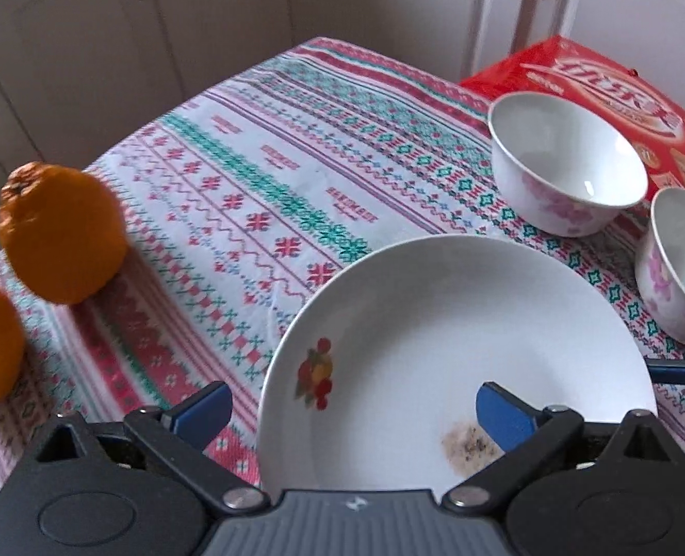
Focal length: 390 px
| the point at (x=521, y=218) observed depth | 233mm |
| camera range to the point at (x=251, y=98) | 313mm |
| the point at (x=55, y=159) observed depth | 642mm |
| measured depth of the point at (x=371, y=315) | 178mm |
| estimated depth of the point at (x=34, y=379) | 179mm |
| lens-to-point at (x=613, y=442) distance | 65mm |
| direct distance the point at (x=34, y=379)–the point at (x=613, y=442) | 281mm |
